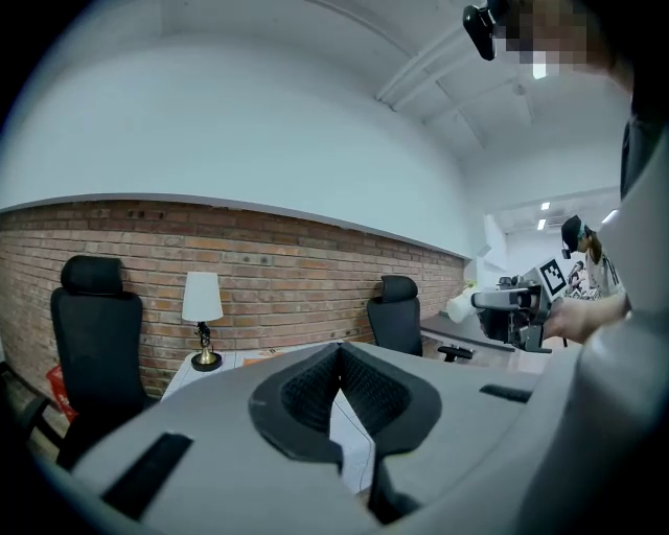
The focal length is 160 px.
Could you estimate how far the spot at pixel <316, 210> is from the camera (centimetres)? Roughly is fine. Close to 73 centimetres.
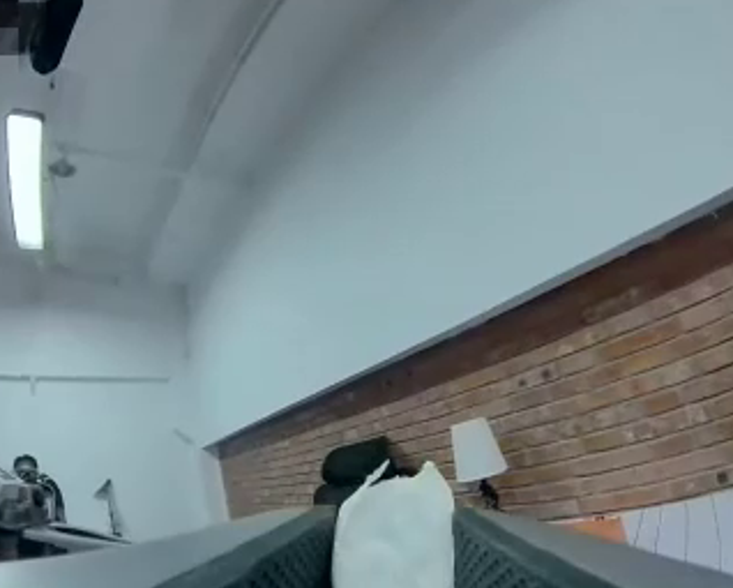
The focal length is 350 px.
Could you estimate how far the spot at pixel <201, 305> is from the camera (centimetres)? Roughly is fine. Close to 316 centimetres.
